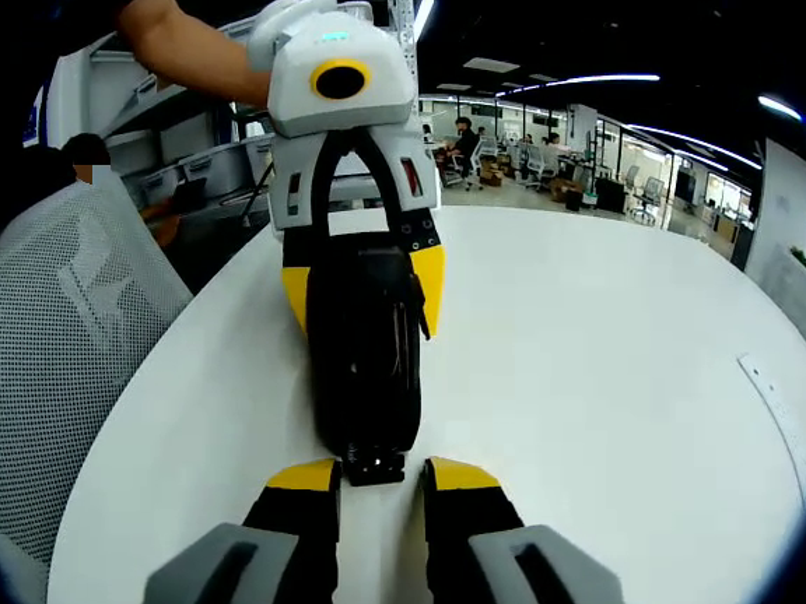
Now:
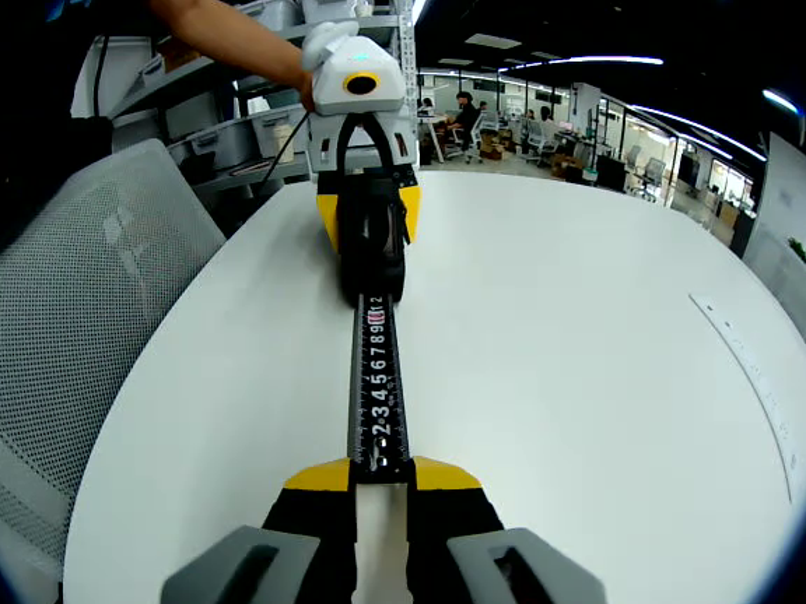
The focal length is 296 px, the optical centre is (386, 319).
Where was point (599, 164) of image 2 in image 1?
[598, 186]
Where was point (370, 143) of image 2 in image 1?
[366, 172]
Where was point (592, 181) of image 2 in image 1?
[592, 204]
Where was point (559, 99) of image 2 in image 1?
[555, 123]
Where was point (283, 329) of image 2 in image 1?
[246, 469]
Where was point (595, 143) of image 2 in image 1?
[594, 165]
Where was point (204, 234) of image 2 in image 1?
[167, 290]
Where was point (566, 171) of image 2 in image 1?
[566, 196]
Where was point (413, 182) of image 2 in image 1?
[433, 240]
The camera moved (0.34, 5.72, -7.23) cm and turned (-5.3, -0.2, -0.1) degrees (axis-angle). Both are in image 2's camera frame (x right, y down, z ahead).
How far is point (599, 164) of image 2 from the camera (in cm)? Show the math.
Same point in image 1: (598, 186)
Lens distortion: too large to triangulate
Depth ≈ 328.9 cm
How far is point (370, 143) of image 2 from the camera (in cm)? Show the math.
Same point in image 1: (366, 172)
Lens distortion: too large to triangulate
Depth ≈ 105.9 cm
